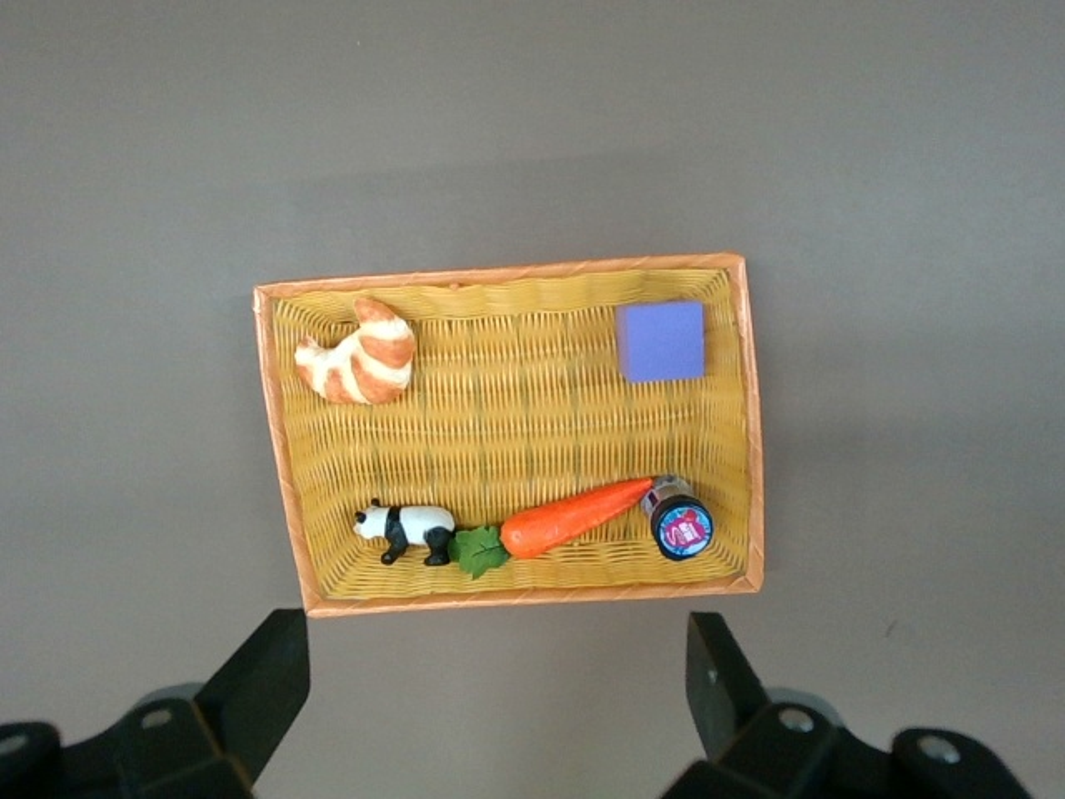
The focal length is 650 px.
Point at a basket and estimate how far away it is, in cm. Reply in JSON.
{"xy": [520, 415], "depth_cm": 59.0}
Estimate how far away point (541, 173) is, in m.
0.564
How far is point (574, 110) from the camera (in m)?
0.556
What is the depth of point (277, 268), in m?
0.577
